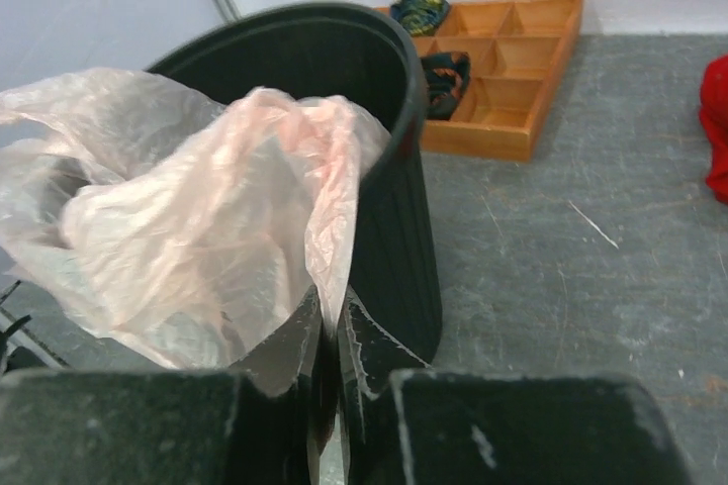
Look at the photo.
> how far till the fingertips are even with the trash bag seen at <171, 212>
3.2 cm.
> Is the gripper pointing at the trash bin seen at <313, 50> tightly enough, meaning within 2 cm? (Y/N)
N.
> Test item: indicate whether the trash bag seen at <171, 212> is located left or right of the gripper.
Left.
> Estimate depth: the trash bin seen at <313, 50>.
31.4 cm.
